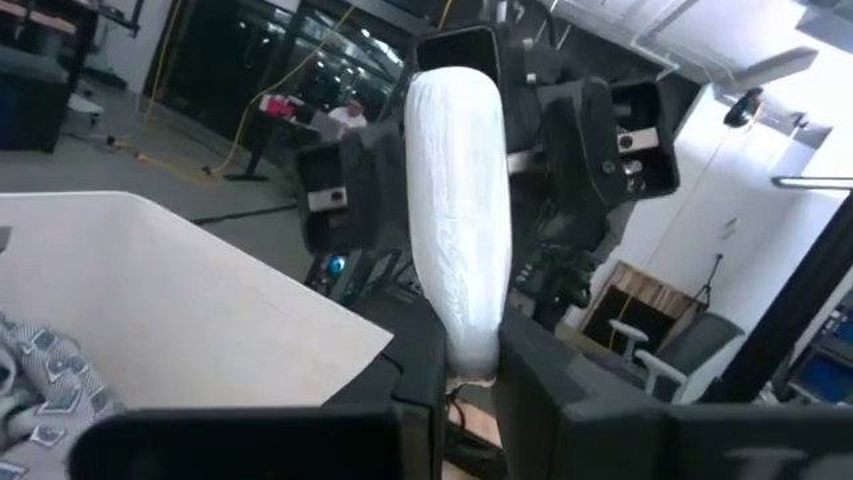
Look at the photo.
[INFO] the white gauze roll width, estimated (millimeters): 22
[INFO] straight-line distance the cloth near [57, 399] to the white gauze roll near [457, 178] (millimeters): 323
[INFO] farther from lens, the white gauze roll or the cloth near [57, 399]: cloth
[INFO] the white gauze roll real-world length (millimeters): 71
